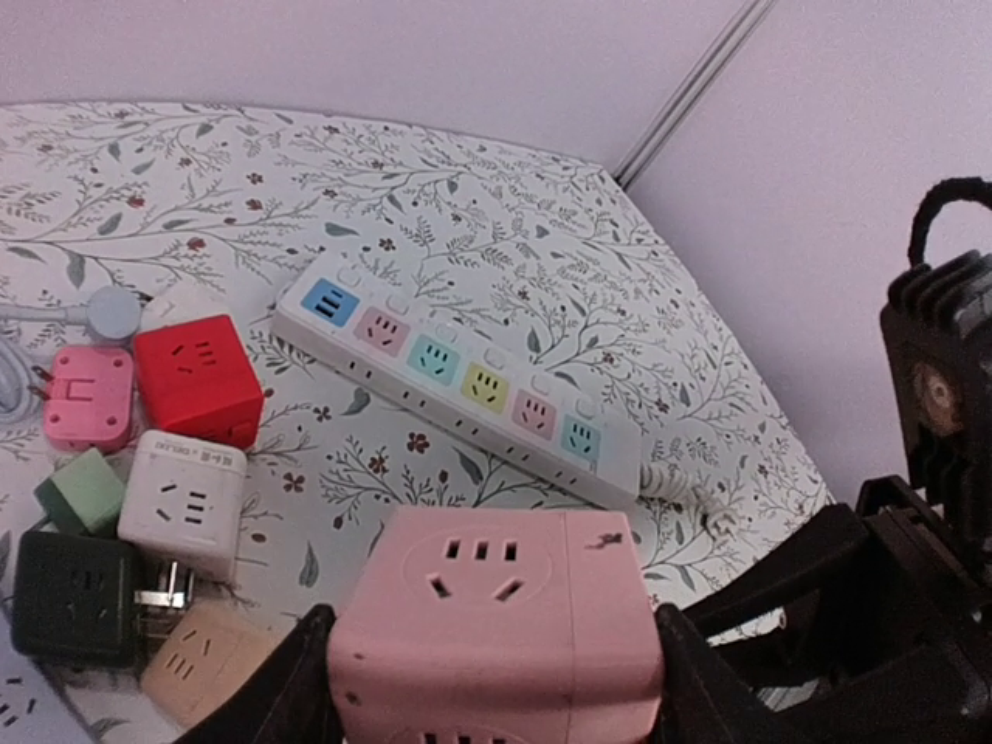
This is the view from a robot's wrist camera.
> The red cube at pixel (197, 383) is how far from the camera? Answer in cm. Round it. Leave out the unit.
24
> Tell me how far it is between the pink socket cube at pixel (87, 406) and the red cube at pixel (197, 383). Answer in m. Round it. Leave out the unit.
0.08
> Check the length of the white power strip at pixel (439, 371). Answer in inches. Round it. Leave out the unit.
12
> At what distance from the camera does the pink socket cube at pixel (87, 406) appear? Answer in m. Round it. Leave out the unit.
0.24
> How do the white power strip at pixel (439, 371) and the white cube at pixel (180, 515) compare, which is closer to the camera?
white cube
